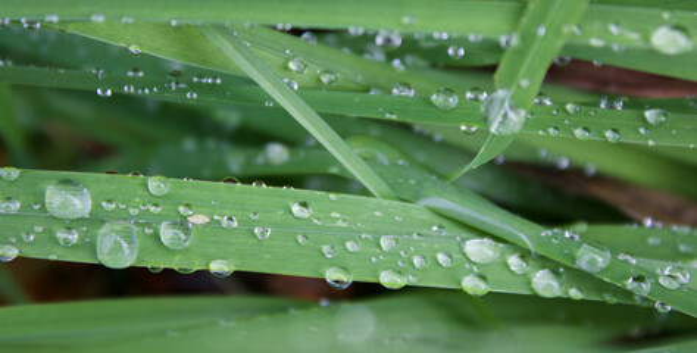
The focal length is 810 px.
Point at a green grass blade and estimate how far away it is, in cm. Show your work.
Pixel: (296, 108)
Endpoints: (205, 27), (393, 197)
Size in pixels = √((393 − 205)² + (197 − 27)²) = 253 px
Physical size ≈ 2.2 cm
Depth = focal length × physical size ÷ size in pixels = 810 × 2.2 ÷ 253 = 7.0 cm
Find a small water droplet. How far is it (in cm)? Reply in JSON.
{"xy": [68, 200], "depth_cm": 7.1}
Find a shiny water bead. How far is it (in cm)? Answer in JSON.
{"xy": [116, 244], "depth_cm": 7.1}
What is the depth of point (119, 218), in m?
0.072
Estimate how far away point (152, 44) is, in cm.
7.5
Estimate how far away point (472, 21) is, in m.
0.068
